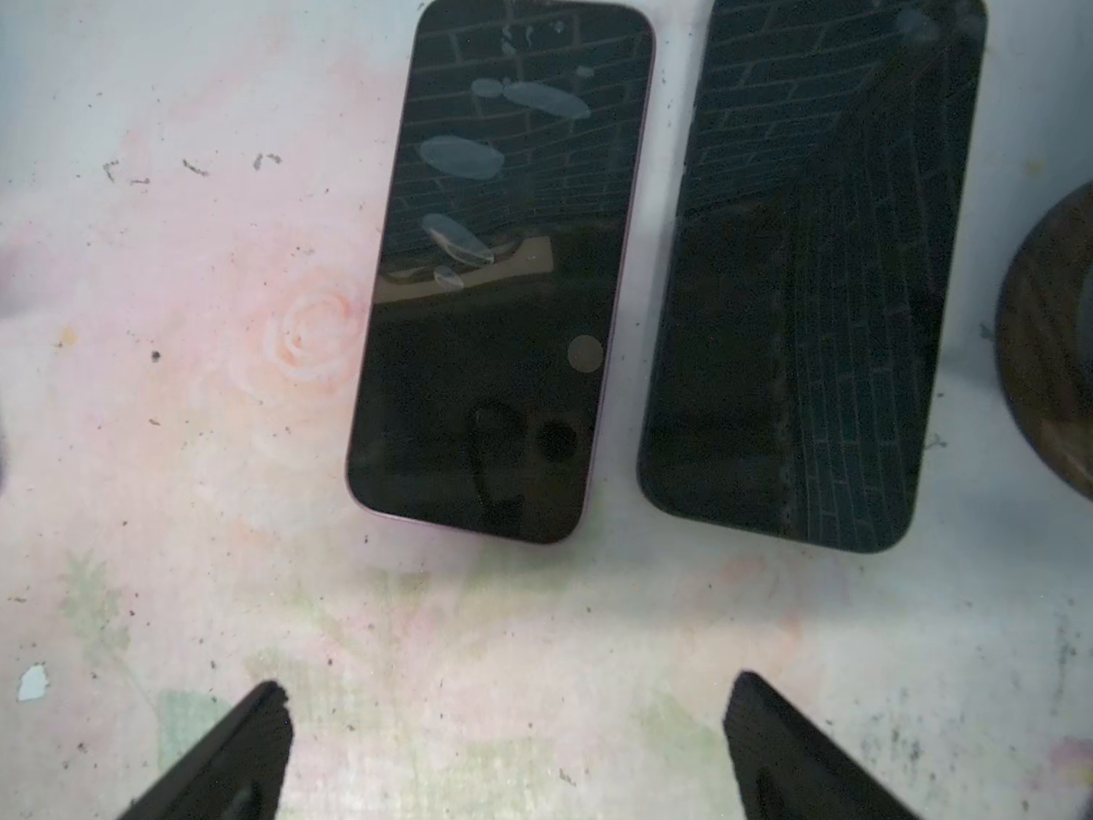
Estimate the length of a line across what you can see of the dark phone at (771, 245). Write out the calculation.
True size ~ 7.2 cm
Opposite edges: (675, 230), (949, 273)
Size in pixels = sqrt((949 - 675)**2 + (273 - 230)**2) = 277 px
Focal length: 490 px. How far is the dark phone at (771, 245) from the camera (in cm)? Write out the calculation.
Depth = focal length * true size / size in pixels = 490 * 7.2 / 277 = 12.7 cm
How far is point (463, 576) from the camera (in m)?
0.147
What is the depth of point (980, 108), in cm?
14.1
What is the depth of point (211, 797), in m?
0.069
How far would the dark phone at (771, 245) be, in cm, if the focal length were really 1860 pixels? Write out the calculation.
Depth = focal length * true size / size in pixels = 1860 * 7.2 / 277 = 48.3 cm
